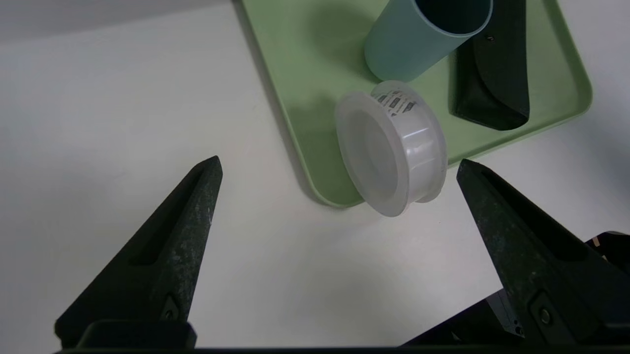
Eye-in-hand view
Is the spot at pixel <241, 319> farther from the camera than the spot at pixel <572, 55>, or is it the other way around? Reply in plain English.
the spot at pixel <572, 55>
Please determine whether the spot at pixel <484, 114> is closer to the camera than the spot at pixel <589, 60>.
Yes
What distance separates the spot at pixel <173, 118> from the camera (cm)? Reply in plain English.
Its depth is about 27.9 centimetres.
Camera-to-spot at pixel <412, 266> range (cm)? Reply in plain English.
I'd estimate 31.2 centimetres.
I'd like to know the distance between the spot at pixel <241, 319> and the spot at pixel <484, 114>. I need it in cm. Reply in plain English.
31.4 centimetres or so.
How much distance separates the camera from the spot at pixel <268, 123> (cm)? Reply in plain English.
29.9 centimetres from the camera.
Next, the distance between the spot at pixel <589, 60> and the spot at pixel <572, 55>. I need it in cm. Reply in plain English.
approx 4.1 centimetres
